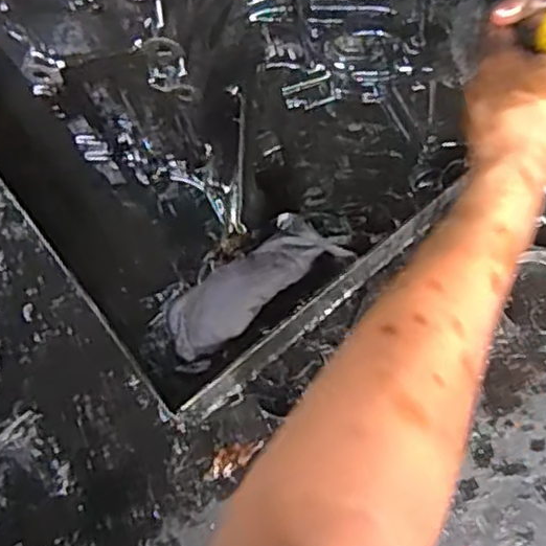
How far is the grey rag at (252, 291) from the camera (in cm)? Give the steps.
Opposite edges: (174, 352), (333, 240)
Actual span ≈ 14.7 cm
Span in the image = √((333 − 174)² + (352 − 240)²) = 194 px
Focal length ≈ 710 px
Depth = focal length × actual span ÷ span in the image = 710 × 14.7 ÷ 194 = 53.8 cm
